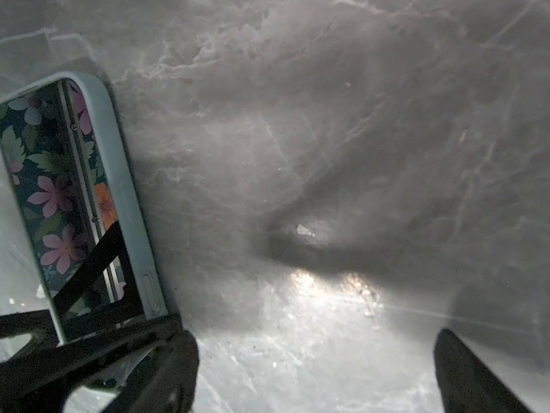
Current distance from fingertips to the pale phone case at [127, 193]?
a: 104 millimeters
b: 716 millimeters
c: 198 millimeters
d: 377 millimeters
a

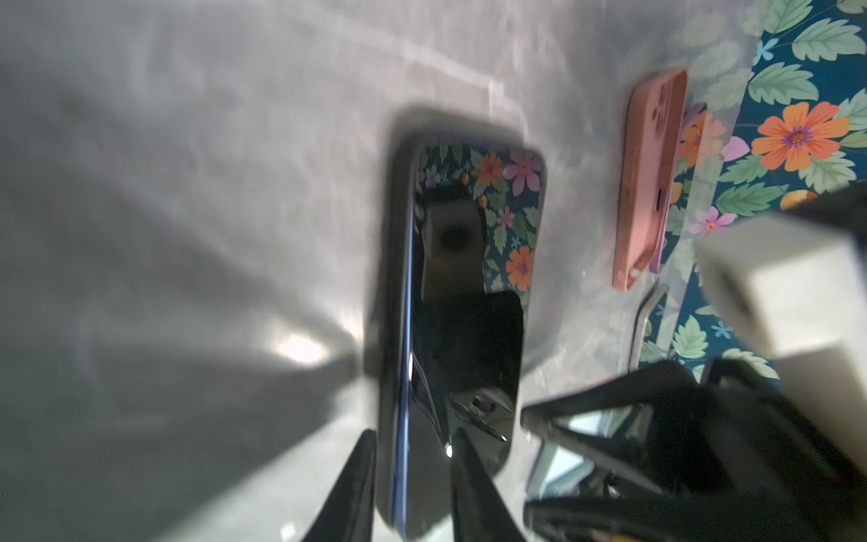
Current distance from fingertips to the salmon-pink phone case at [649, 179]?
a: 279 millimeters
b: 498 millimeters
a

